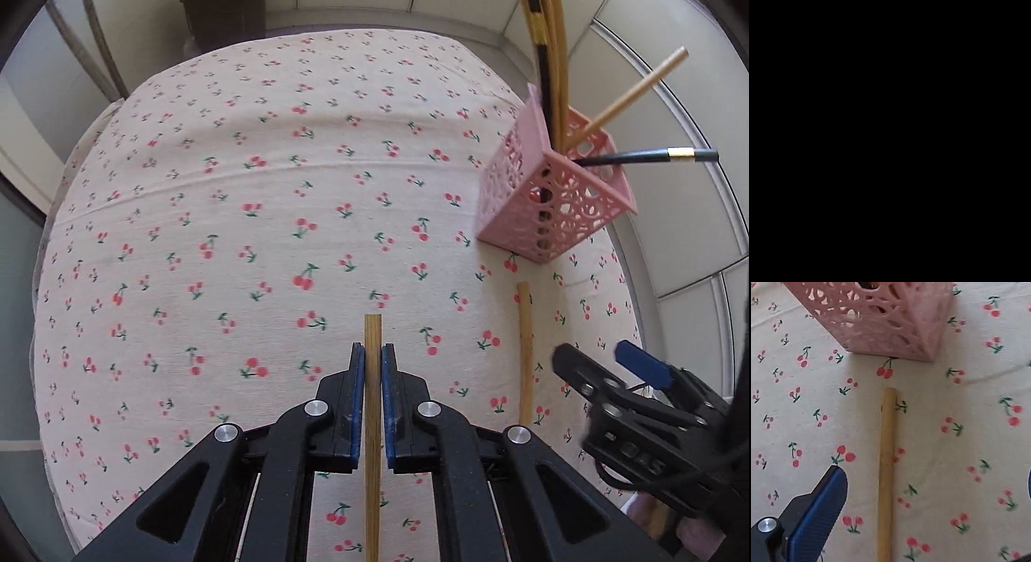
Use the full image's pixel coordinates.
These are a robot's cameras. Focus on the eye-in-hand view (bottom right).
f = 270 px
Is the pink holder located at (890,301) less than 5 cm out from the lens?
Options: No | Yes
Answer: No
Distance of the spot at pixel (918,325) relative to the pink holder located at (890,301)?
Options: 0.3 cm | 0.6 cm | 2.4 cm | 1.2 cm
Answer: 2.4 cm
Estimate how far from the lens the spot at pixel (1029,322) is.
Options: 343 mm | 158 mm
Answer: 158 mm
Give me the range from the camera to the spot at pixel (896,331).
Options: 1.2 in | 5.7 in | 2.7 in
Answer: 5.7 in
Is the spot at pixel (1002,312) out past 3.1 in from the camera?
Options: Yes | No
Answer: Yes
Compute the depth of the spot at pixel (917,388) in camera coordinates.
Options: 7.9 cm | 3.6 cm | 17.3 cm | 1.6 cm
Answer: 17.3 cm
